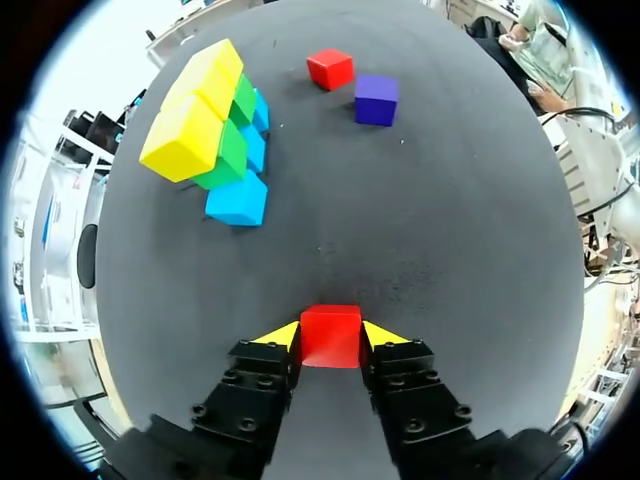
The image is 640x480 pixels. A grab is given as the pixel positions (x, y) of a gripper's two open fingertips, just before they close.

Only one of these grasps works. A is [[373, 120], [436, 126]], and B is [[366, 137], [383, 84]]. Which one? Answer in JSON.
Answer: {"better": "B", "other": "finger_hits_object"}

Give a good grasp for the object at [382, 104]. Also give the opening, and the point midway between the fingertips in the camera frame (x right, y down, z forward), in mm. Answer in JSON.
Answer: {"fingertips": [[343, 104], [407, 111]], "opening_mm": 54, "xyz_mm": [38, -113, 143]}

